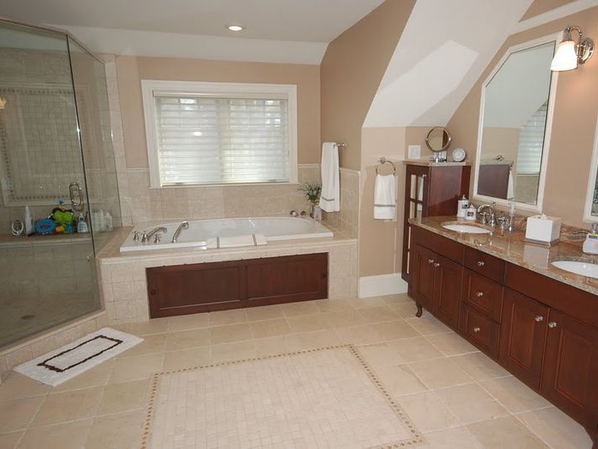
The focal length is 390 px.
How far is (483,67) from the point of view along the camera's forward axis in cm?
310

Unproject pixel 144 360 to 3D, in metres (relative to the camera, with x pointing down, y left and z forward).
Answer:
(0.96, 1.10, 2.79)

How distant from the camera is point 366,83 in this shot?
336 centimetres

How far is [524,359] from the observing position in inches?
86.0

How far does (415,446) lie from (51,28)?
3.76 metres

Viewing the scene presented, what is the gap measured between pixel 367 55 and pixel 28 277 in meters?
3.38

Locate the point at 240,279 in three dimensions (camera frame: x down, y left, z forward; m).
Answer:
(0.50, 0.53, 3.58)

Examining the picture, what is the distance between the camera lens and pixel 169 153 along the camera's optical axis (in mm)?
4415

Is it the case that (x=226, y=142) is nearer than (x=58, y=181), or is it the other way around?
(x=58, y=181)

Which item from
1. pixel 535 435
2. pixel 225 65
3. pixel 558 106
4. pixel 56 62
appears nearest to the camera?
pixel 535 435

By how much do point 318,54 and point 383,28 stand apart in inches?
58.6

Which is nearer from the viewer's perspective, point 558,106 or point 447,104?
point 558,106

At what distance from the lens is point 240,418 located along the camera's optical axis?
2177 mm

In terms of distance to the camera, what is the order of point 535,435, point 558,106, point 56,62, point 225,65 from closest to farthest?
point 535,435 < point 558,106 < point 56,62 < point 225,65

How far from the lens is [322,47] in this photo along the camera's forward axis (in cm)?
428

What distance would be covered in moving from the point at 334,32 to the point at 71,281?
3.30m

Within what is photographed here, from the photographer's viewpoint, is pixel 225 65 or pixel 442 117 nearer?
pixel 442 117

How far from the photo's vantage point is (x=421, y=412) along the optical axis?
2195 millimetres

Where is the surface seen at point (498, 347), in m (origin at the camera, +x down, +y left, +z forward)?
(0.76, -1.24, 2.38)

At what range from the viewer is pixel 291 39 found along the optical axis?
4.06m

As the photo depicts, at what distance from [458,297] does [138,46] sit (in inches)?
149

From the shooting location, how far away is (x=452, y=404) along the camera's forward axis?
226 cm

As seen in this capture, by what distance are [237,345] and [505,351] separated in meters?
1.84
